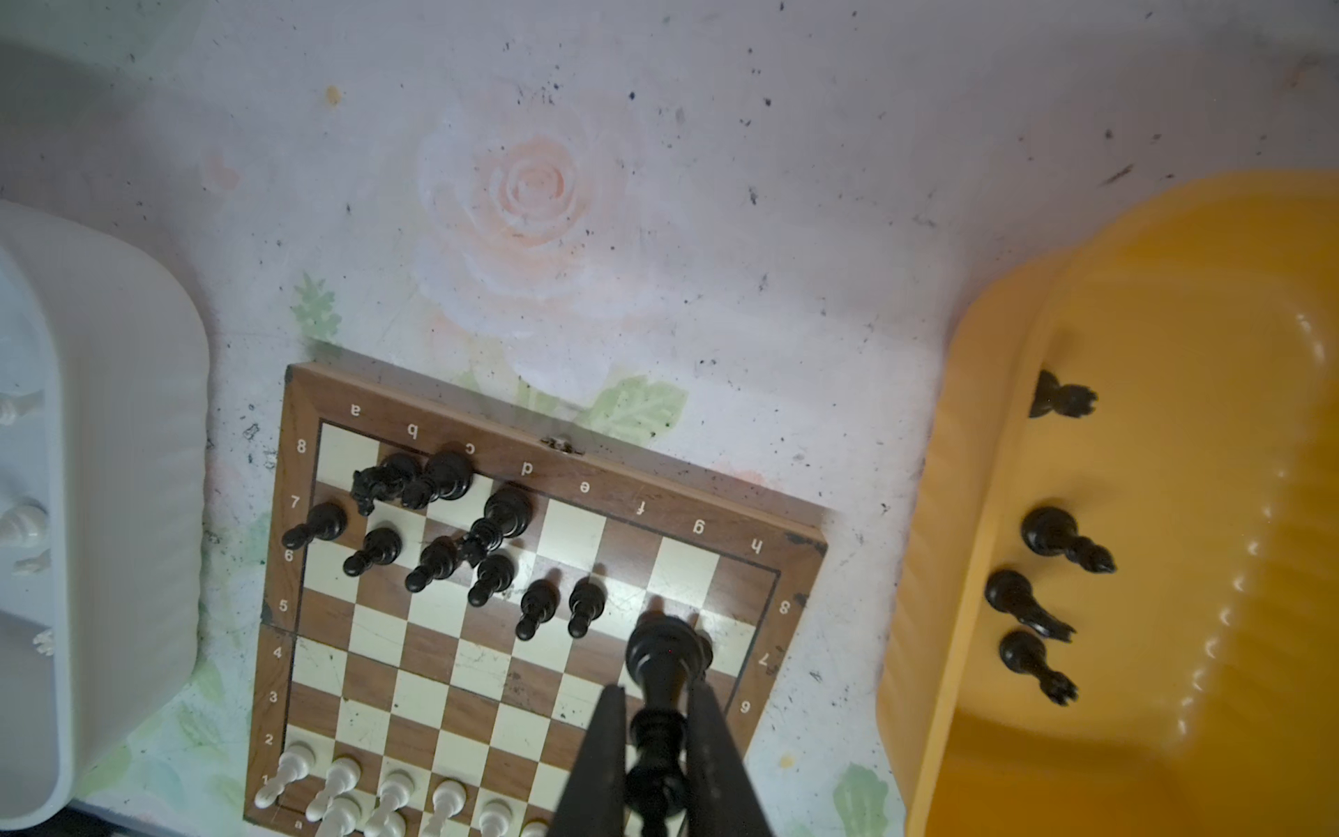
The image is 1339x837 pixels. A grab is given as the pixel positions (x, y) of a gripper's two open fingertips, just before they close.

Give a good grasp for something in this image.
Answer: [[996, 540], [1114, 521]]

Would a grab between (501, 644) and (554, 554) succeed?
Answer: Yes

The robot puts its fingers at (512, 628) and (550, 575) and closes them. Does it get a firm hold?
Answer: Yes

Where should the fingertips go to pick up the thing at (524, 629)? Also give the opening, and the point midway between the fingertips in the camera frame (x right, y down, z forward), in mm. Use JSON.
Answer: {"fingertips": [[532, 566], [543, 649]], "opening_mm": 38, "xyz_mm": [-52, 68, 206]}

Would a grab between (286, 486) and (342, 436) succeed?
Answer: No

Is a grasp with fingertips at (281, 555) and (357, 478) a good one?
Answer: Yes

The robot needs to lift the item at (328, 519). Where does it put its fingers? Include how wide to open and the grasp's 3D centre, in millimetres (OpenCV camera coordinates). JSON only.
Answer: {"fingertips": [[285, 557], [364, 486]], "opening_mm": 53, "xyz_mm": [-146, 32, 205]}

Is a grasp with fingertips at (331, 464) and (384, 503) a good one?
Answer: No

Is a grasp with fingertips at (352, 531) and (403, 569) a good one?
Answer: Yes

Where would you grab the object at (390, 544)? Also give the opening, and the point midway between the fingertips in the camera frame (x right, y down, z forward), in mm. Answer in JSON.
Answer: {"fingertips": [[363, 521], [400, 575]], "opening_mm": 27, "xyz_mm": [-120, 43, 205]}

